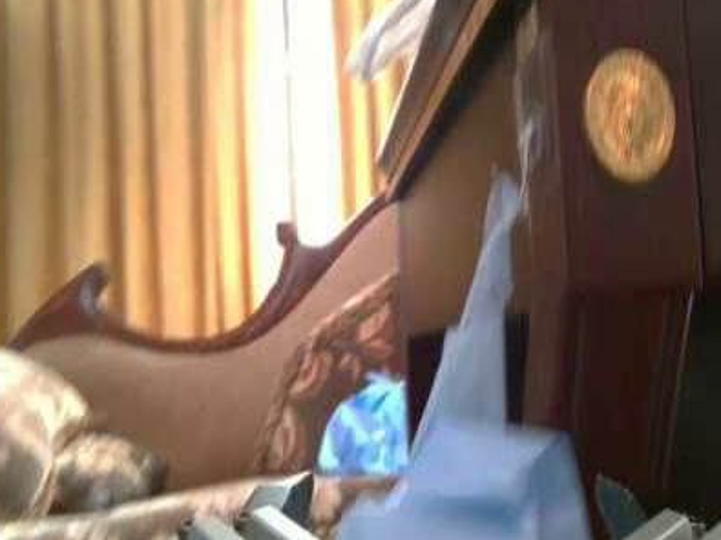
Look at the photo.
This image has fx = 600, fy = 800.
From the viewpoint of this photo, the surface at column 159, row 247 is 2.52 metres away.
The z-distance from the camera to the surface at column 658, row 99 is 0.26 metres.
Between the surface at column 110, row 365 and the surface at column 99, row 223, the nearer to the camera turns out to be the surface at column 110, row 365.
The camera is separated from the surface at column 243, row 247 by 2.48 metres.
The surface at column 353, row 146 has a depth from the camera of 2.65 metres.
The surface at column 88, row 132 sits 2.50 metres from the camera.
